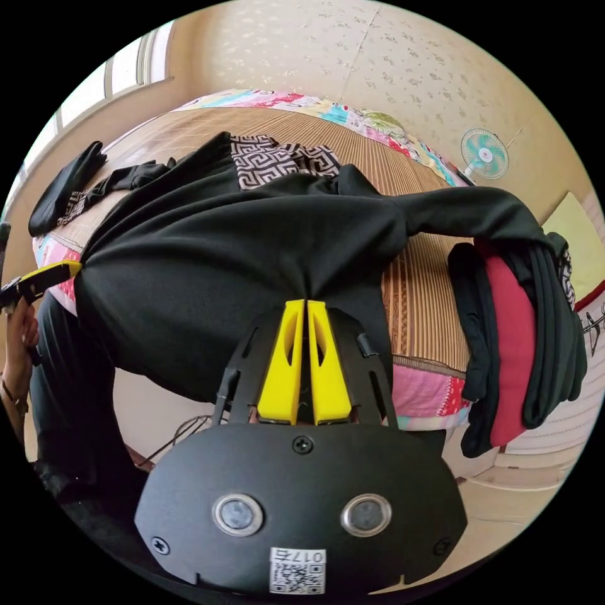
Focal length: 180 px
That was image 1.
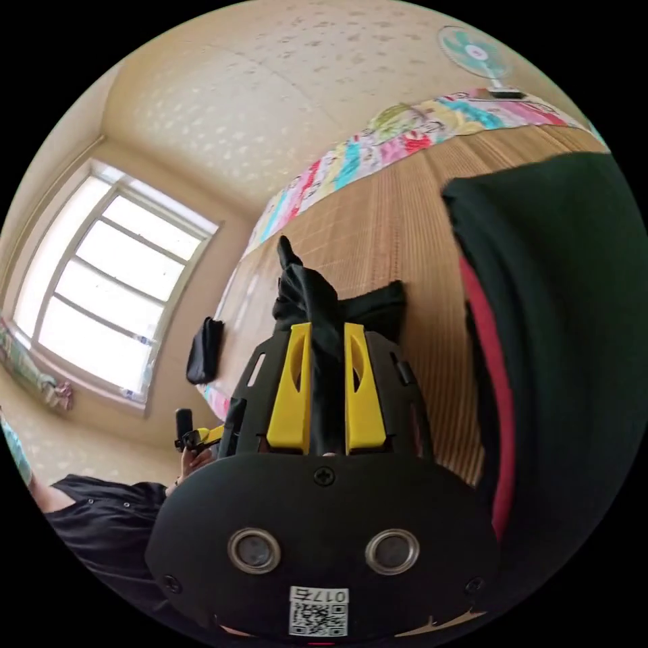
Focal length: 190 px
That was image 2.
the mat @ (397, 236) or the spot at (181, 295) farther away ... spot at (181, 295)
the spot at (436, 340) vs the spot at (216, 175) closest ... spot at (436, 340)
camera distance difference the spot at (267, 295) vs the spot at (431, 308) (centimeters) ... 51.0
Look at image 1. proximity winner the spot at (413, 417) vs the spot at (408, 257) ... spot at (413, 417)
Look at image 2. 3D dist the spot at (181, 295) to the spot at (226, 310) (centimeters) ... 90.6
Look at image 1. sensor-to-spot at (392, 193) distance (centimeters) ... 38.9
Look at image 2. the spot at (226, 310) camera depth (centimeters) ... 124.2
